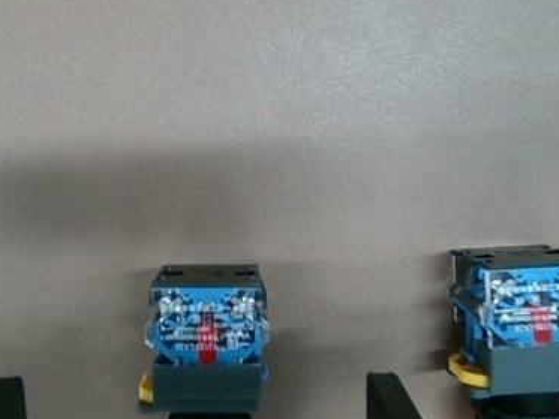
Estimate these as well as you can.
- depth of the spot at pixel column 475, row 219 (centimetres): 19.4
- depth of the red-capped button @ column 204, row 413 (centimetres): 17.8
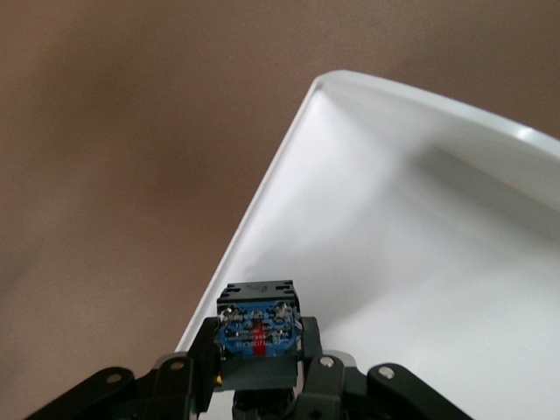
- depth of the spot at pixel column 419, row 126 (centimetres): 14.8
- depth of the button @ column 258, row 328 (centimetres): 14.3
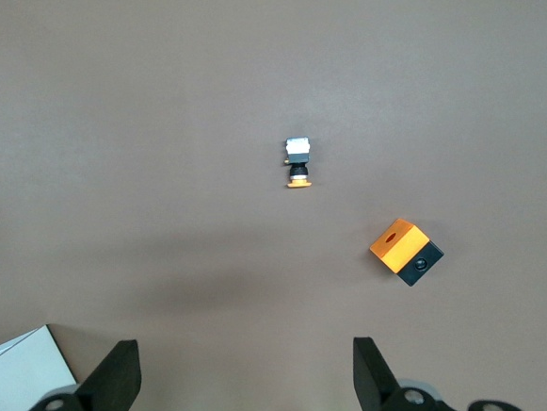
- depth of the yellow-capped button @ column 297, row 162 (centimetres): 57.3
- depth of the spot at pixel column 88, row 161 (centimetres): 60.5
